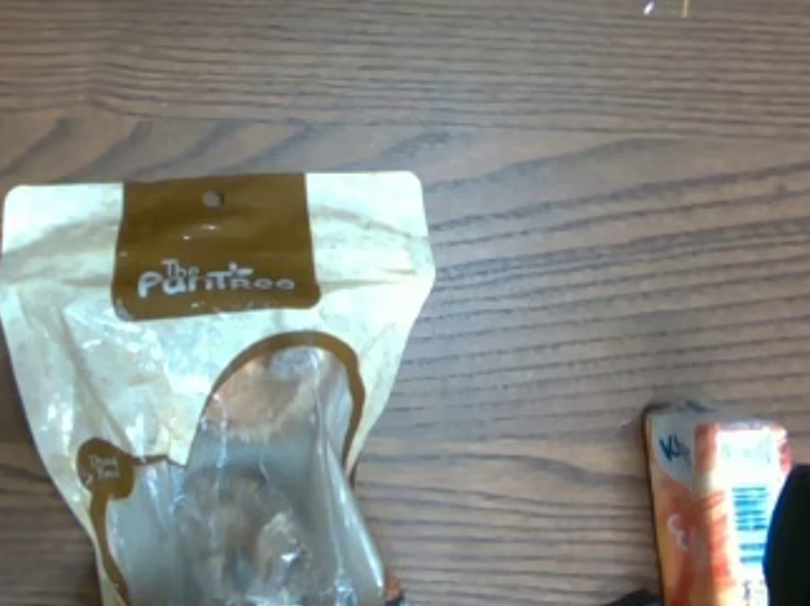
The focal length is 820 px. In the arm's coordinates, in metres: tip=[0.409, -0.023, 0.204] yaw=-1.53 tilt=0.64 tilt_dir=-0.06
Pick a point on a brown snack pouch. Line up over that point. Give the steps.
Brown snack pouch: pixel (207, 300)
Spot straight below the gripper: (244, 423)
Error right in the picture ≈ -0.013 m
Error up in the picture ≈ 0.041 m
Picture right, in the arm's axes = (cos(yaw), sin(yaw)) = (cos(-1.53), sin(-1.53)) = (0.041, -0.999)
Picture up, in the arm's axes = (-sin(yaw), cos(yaw)) = (0.999, 0.041)
Move = error right · picture right + error up · picture up = -0.013 · (0.041, -0.999) + 0.041 · (0.999, 0.041) = (0.040, 0.015) m
New position = tip + move = (0.409, -0.023) + (0.040, 0.015) = (0.449, -0.008) m
Distance to move = √(0.040² + 0.015²) = 0.043 m
Lined up to begin with (within 0.02 m)? 0.043 ≥ 0.02, so no
